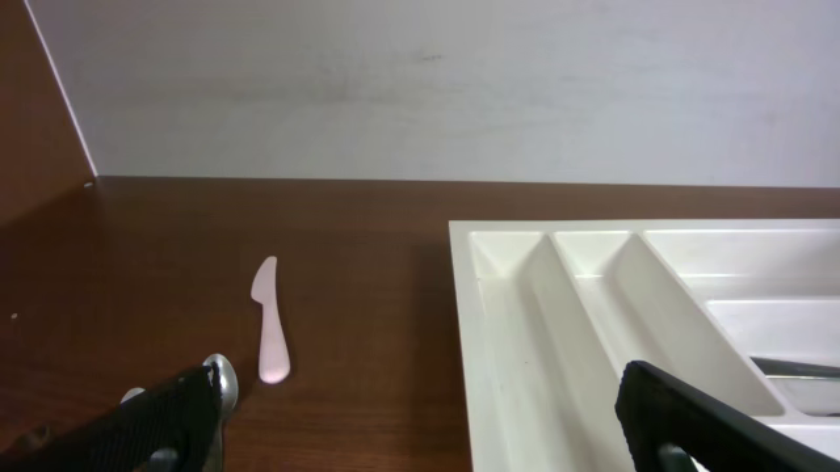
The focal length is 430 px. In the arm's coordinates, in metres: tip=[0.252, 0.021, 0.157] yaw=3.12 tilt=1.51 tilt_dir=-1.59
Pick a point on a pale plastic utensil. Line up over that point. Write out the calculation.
Pale plastic utensil: at (276, 366)
Spot straight below the gripper: below the image
Offset right in the image ~ -0.106 m
Offset up in the image ~ 0.153 m
Image right, in the arm's axes = (cos(yaw), sin(yaw)) = (cos(3.12), sin(3.12)) = (-1.000, 0.022)
Image up, in the arm's axes = (-sin(yaw), cos(yaw)) = (-0.022, -1.000)
Move = offset right * image right + offset up * image up = -0.106 * (-1.000, 0.022) + 0.153 * (-0.022, -1.000) = (0.103, -0.155) m
Target = tip + move = (0.252, 0.021) + (0.103, -0.155) = (0.355, -0.134) m
Distance to move = sqrt(0.103**2 + (-0.155)**2) = 0.186 m
Lined up already (within 0.02 m)? 0.186 >= 0.02, so no
